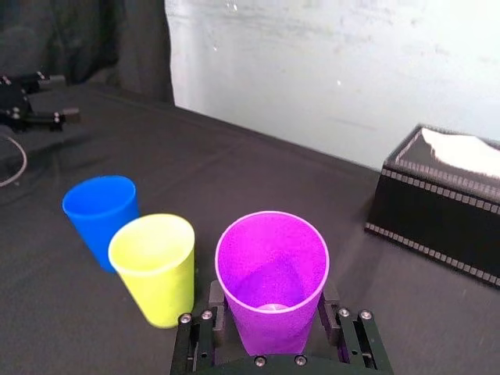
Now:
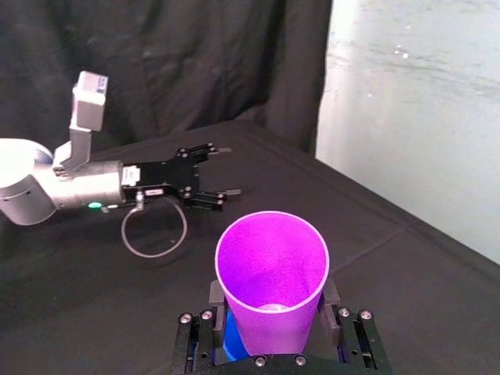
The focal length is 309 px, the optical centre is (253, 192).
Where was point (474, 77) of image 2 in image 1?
[287, 20]
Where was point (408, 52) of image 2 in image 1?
[236, 3]
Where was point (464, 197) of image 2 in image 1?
[301, 125]
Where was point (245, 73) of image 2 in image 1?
[84, 29]
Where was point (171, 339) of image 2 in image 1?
[22, 256]
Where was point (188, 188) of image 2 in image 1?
[16, 109]
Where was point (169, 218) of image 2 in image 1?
[11, 167]
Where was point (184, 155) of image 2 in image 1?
[8, 82]
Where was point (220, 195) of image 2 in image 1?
[56, 114]
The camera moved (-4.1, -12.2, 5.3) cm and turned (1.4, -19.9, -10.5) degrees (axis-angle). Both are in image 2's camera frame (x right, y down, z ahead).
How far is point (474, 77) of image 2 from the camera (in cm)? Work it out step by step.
Match in image 1: (287, 20)
Lens distortion: small
With the camera's turn undone = (287, 20) rotated by (-1.4, 19.9, 10.5) degrees = (439, 29)
Parallax in y = 29 - 77 = -48 px
Pixels from centre = 29 - 192 = -163 px
Depth = (focal length * move down - pixels from centre * move ahead) / parallax = (309 * (-12.2) - (-163) * 5.3) / (-48) = (-3769.8 - (-863.9)) / (-48) = -2905.9 / (-48) = 60.5 cm
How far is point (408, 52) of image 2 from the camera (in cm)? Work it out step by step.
Match in image 1: (236, 3)
Lens distortion: small
With the camera's turn undone = (236, 3) rotated by (-1.4, 19.9, 10.5) degrees = (382, 12)
Parallax in y = 12 - 52 = -40 px
Pixels from centre = 12 - 192 = -180 px
Depth = (focal length * move down - pixels from centre * move ahead) / parallax = (309 * (-12.2) - (-180) * 5.3) / (-40) = (-3769.8 - (-954)) / (-40) = -2815.8 / (-40) = 70.4 cm
